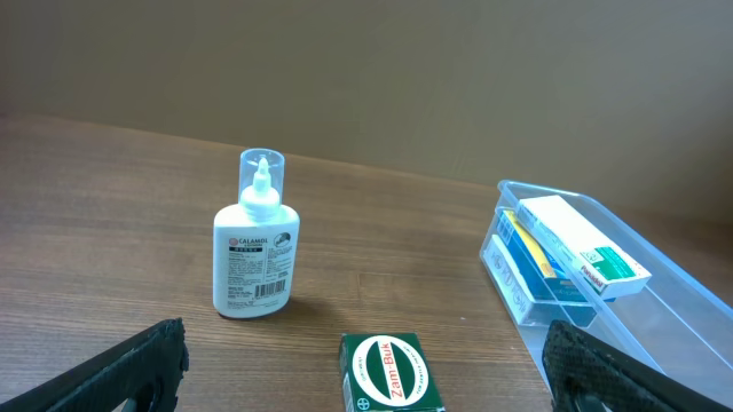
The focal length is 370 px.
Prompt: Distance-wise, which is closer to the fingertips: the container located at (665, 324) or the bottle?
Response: the bottle

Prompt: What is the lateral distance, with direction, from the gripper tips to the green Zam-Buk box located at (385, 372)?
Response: right by 0.5 inches

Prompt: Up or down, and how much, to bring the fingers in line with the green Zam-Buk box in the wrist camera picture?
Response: down by 5.8 inches

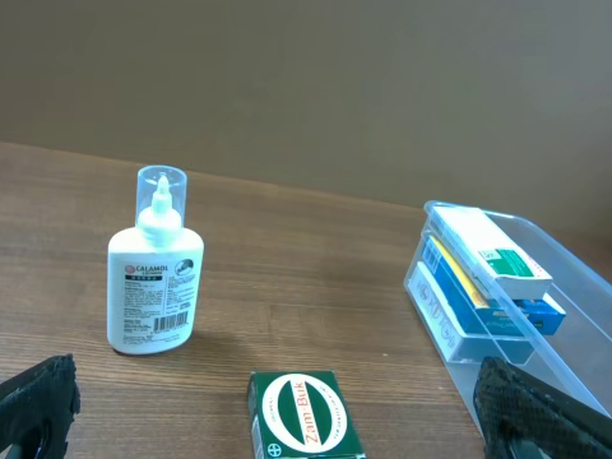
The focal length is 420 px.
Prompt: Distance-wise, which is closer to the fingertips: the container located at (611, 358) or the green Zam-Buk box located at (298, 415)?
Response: the green Zam-Buk box

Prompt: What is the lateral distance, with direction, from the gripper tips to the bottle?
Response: left by 3.1 inches

